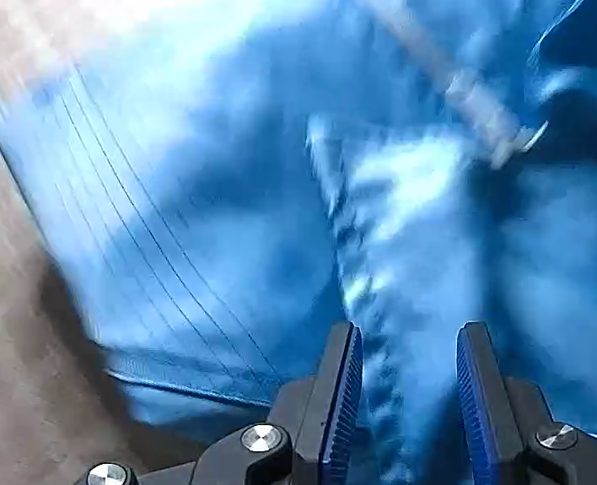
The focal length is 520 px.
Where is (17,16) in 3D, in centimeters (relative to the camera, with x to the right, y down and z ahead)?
(-21.3, -15.2, 31.2)

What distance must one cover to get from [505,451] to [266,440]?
0.124 ft

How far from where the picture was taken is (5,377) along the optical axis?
0.708ft

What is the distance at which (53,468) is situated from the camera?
19.9cm

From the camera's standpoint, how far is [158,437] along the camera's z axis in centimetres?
20.3

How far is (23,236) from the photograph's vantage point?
24.4cm

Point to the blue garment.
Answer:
(267, 170)

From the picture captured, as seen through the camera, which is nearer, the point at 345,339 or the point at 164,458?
the point at 345,339

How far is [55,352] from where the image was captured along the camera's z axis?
0.22m

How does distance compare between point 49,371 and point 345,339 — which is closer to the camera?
point 345,339

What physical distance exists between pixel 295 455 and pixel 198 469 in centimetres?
1.6

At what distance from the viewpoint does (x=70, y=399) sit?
21.1 centimetres

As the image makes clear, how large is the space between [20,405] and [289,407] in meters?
0.18

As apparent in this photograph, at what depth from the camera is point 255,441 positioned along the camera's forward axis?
81 millimetres

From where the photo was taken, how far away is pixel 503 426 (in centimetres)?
7.7

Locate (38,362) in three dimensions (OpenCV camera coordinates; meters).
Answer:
(-0.124, 0.057, 0.218)

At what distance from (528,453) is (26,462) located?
0.22m
